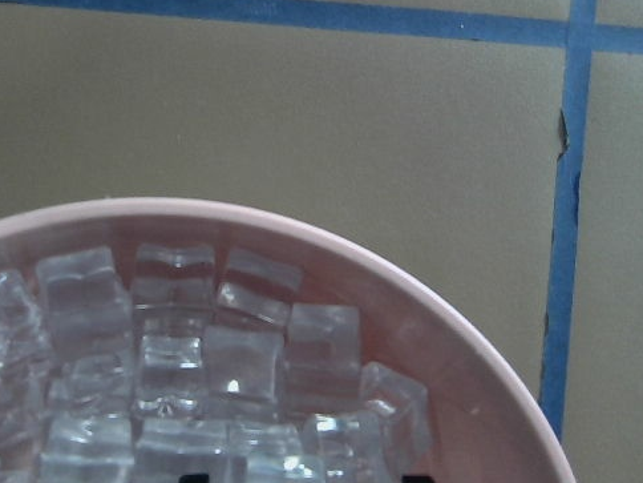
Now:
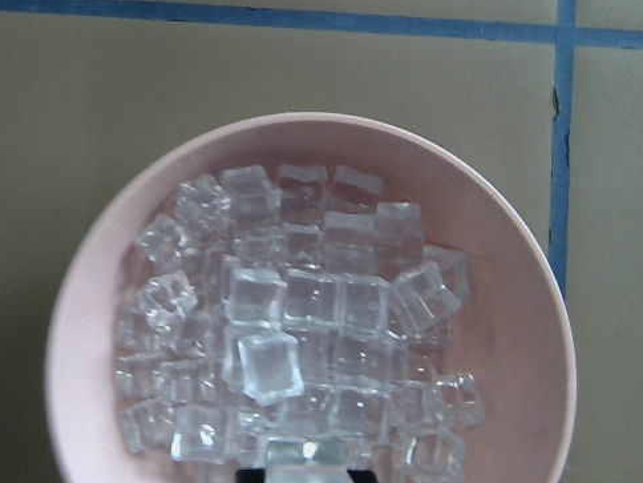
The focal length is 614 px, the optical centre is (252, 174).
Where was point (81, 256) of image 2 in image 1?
out of view
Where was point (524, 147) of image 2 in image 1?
[515, 196]
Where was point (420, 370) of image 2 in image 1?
out of view
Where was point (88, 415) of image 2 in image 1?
out of view
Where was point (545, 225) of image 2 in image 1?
[541, 307]
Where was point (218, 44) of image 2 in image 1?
[69, 39]
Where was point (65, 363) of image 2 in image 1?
out of view
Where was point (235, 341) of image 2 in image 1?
out of view
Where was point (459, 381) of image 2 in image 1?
out of view
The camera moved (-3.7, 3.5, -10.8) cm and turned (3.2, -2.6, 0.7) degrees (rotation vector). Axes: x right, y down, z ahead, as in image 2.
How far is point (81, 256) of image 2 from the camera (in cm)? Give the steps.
In image 1: out of view, so can't triangulate
Depth ≈ 23.2 cm
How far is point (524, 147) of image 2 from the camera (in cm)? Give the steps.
In image 1: (515, 196)
Lens distortion: small
Corrected for the turn = (515, 196) rotated by (-3.2, 2.6, -0.7) degrees = (550, 228)
Parallax in y = 228 - 147 = 81 px
Pixels from centre = 228 - 174 = 54 px
Depth = (focal length * move down - pixels from centre * move ahead) / parallax = (614 * 3.5 - 54 * (-10.8)) / 81 = (2149 - (-583.2)) / 81 = 2732.2 / 81 = 33.7 cm
